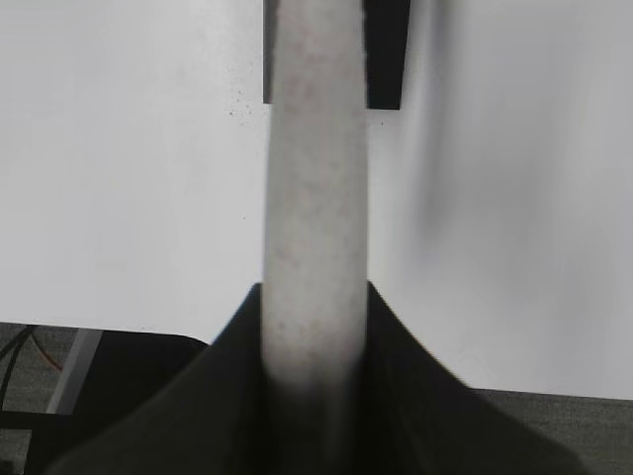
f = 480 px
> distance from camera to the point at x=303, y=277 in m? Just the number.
0.089
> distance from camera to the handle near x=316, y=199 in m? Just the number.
0.089
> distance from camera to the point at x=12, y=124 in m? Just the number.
0.302
